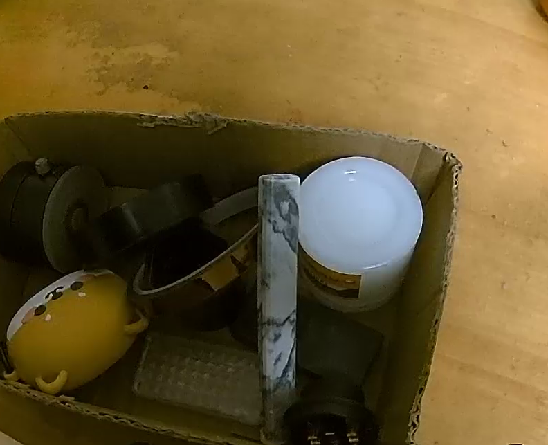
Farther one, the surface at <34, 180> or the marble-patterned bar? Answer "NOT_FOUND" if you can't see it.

The surface at <34, 180>.

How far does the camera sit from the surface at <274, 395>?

About 21.6 centimeters.

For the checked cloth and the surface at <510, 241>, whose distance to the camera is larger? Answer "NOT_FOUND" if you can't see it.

NOT_FOUND

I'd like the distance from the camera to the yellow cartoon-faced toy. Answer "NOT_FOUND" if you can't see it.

About 21.8 centimeters.

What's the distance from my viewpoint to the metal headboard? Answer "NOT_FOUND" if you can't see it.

NOT_FOUND

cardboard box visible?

Yes.

